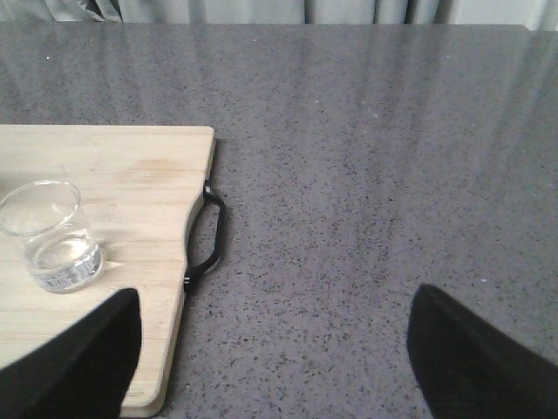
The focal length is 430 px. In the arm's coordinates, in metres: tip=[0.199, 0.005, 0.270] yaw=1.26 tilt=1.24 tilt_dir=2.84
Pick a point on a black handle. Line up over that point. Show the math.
Black handle: at (193, 272)
Spot straight below the gripper: below the picture
Gap right in the picture ≈ -0.069 m
Gap up in the picture ≈ 0.132 m
Picture right, in the arm's axes = (cos(yaw), sin(yaw)) = (cos(1.26), sin(1.26)) = (0.306, 0.952)
Picture up, in the arm's axes = (-sin(yaw), cos(yaw)) = (-0.952, 0.306)
Move = gap right × picture right + gap up × picture up = -0.069 × (0.306, 0.952) + 0.132 × (-0.952, 0.306) = (-0.147, -0.025) m
Goal = tip + move = (0.199, 0.005) + (-0.147, -0.025) = (0.052, -0.020) m
Length of the move = √((-0.147)² + (-0.025)²) = 0.149 m
Already lined up (within 0.02 m)? 0.149 ≥ 0.02, so no
